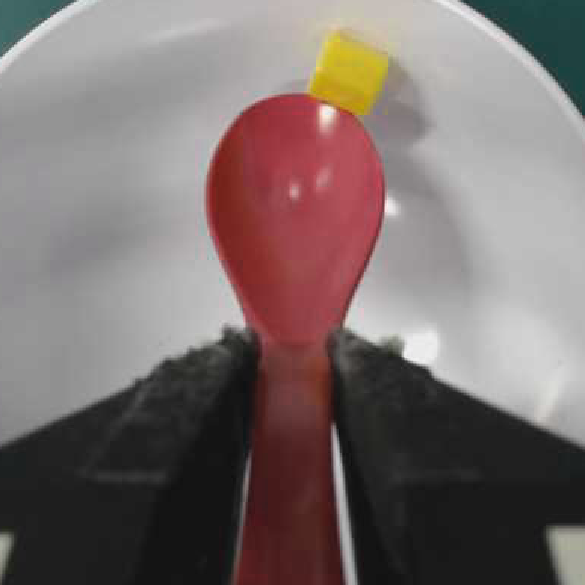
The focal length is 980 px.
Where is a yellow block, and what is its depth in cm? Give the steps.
Location: (346, 70)
Opposite edges: (316, 59), (383, 85)
Apparent size = sqrt((383 - 316)**2 + (85 - 59)**2) = 72 px
Actual size ~ 1.7 cm
Depth = focal length * actual size / apparent size = 980 * 1.7 / 72 = 23.1 cm
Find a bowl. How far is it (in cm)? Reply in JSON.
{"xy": [43, 233], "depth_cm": 24.3}
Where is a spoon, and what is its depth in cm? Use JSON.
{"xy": [295, 242], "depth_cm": 17.9}
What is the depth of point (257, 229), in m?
0.181
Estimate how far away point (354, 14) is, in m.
0.224
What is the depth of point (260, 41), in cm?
23.7
